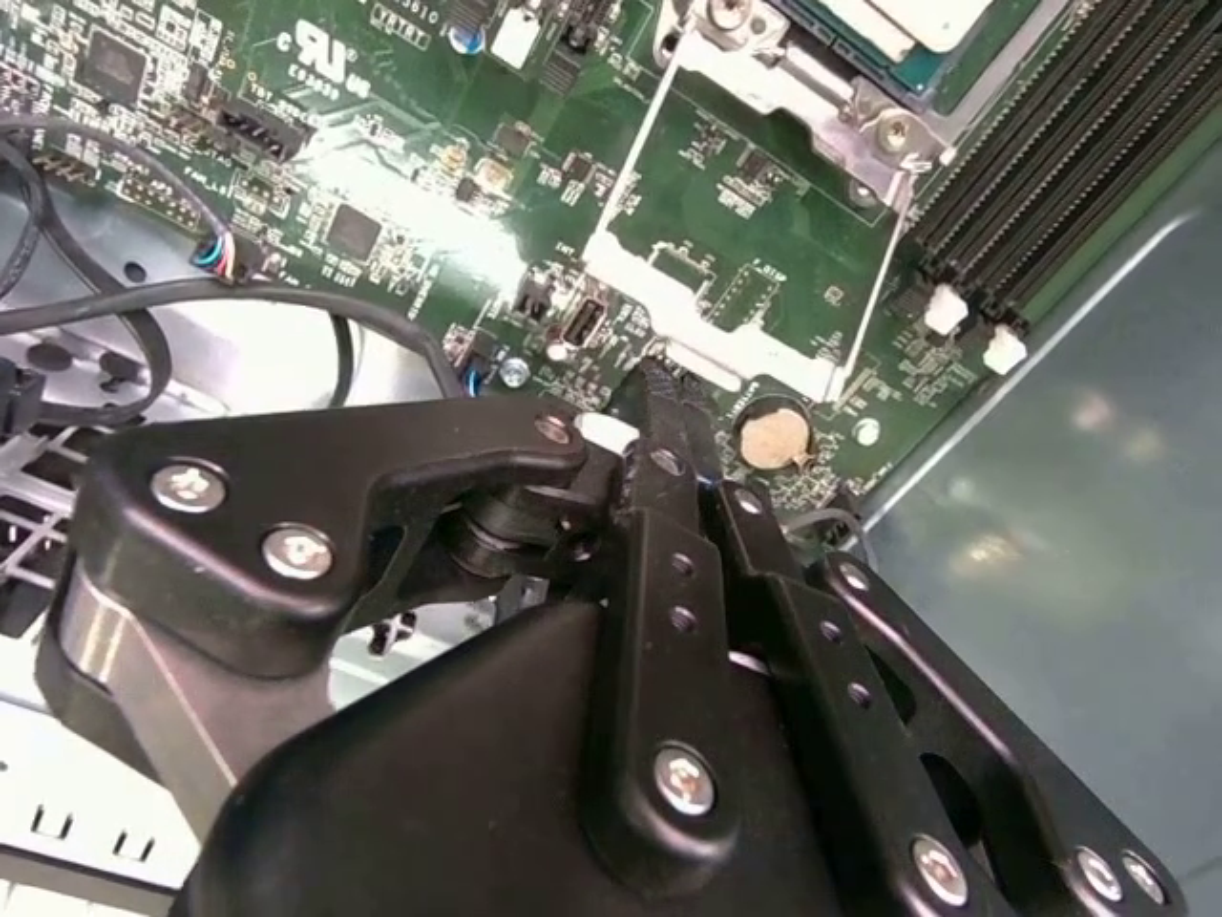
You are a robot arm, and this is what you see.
width of the coin battery at (774, 440), in mm? A rough figure will do. Tell me briefly.
That'd be about 20mm.
whats closer to the camera the coin battery at (774, 440) or the cpu cover at (625, 170)
Tell me briefly.
Should be the cpu cover.
In the actual world, the coin battery at (774, 440) is how far from the cpu cover at (625, 170), in mm? A rough figure will do. Tell me briefly.
Approximately 83mm.
